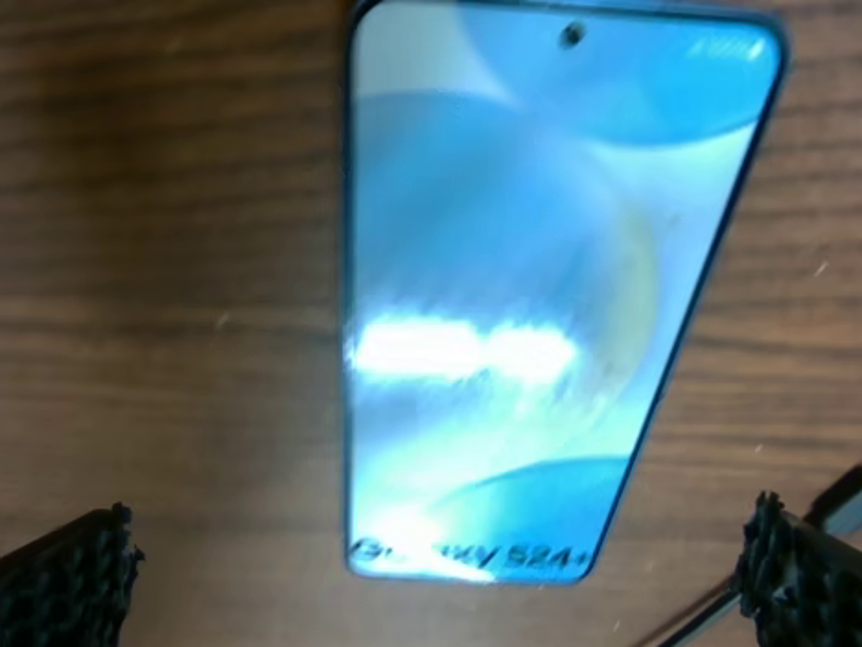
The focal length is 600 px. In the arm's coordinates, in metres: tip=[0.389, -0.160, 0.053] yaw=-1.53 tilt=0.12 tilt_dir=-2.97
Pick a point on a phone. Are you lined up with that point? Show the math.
Phone: pixel (557, 122)
Going straight down, the gripper lands at: (411, 364)
Error right in the image ≈ 0.026 m
Error up in the image ≈ 0.054 m
Image right, in the arm's axes = (cos(yaw), sin(yaw)) = (cos(-1.53), sin(-1.53)) = (0.041, -0.999)
Image up, in the arm's axes = (-sin(yaw), cos(yaw)) = (0.999, 0.041)
Move = error right × image right + error up × image up = 0.026 × (0.041, -0.999) + 0.054 × (0.999, 0.041) = (0.055, -0.024) m
Target = tip + move = (0.389, -0.160) + (0.055, -0.024) = (0.444, -0.184) m
Length of the move = √(0.055² + (-0.024)²) = 0.060 m
Lined up (within 0.02 m)? 0.060 ≥ 0.02, so no
